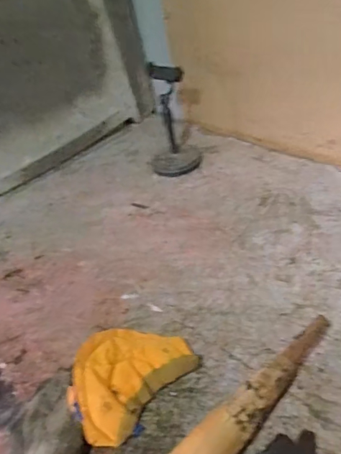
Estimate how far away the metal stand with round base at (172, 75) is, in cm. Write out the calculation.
Edge pixels: (172, 65), (175, 177)
Real size ≈ 22.7 cm
Apparent size = sqrt((175 - 172)^2 + (177 - 65)^2) = 112 px
Focal length ≈ 450 px
Depth = focal length * real size / apparent size = 450 * 22.7 / 112 = 91.2 cm
